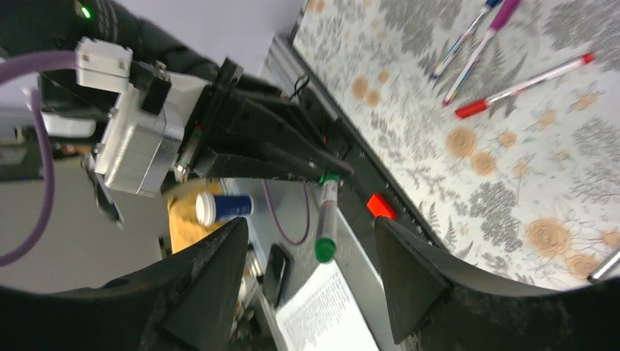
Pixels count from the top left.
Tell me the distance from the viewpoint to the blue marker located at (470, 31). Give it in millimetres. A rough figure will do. 391
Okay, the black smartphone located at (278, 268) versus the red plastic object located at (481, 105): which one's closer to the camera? red plastic object
